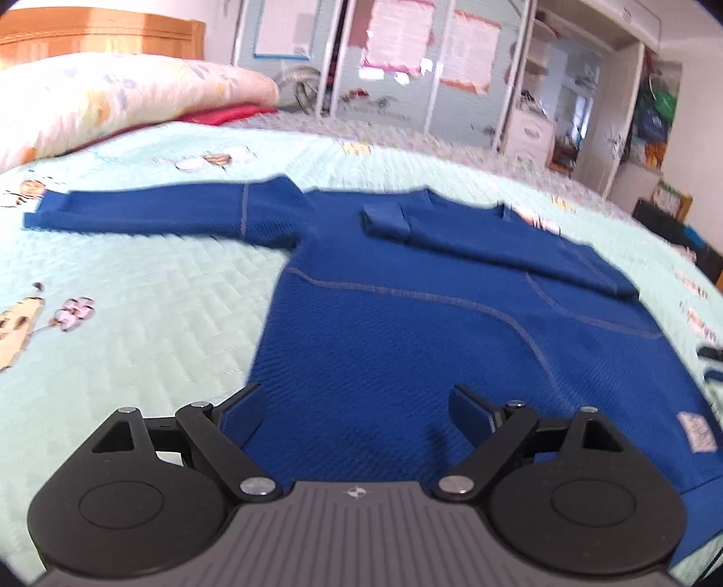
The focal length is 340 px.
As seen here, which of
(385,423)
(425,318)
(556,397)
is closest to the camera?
(385,423)

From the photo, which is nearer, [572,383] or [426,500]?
[426,500]

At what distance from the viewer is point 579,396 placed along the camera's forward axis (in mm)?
180

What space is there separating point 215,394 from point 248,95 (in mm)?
1326

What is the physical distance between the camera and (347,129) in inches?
42.03

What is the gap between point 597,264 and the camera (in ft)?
1.25

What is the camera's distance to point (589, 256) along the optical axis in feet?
1.34

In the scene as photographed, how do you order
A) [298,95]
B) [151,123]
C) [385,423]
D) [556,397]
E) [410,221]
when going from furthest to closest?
[298,95]
[151,123]
[410,221]
[556,397]
[385,423]

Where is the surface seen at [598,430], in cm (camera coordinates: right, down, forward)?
(7.0, 3.6, 7.4)

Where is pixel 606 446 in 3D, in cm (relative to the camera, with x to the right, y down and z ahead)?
(6.9, 3.9, 6.8)

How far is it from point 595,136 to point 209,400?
3526mm

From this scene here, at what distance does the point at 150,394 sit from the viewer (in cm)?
14.4

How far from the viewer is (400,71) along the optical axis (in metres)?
1.89

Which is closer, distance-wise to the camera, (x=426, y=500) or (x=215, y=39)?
(x=426, y=500)

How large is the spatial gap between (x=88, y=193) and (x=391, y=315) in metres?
0.42

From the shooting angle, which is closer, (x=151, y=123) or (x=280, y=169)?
(x=280, y=169)

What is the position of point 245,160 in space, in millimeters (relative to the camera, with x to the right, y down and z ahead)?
(-184, -242, 502)

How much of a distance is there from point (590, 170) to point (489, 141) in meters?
1.21

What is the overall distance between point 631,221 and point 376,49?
1.90m

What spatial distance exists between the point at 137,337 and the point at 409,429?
16.4 centimetres

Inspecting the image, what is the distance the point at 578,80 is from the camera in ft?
6.94

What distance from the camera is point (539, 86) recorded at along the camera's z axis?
204.1cm

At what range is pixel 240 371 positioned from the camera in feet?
0.56
